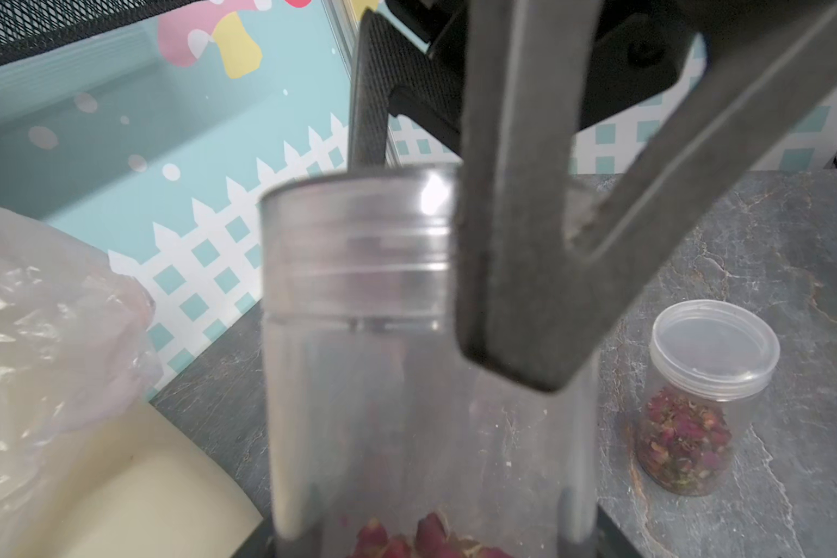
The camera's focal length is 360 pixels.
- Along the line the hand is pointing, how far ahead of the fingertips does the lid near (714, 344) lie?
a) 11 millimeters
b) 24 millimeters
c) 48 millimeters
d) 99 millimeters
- d
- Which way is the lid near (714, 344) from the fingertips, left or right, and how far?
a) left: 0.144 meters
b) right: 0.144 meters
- b
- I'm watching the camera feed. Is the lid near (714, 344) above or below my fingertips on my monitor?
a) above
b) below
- a
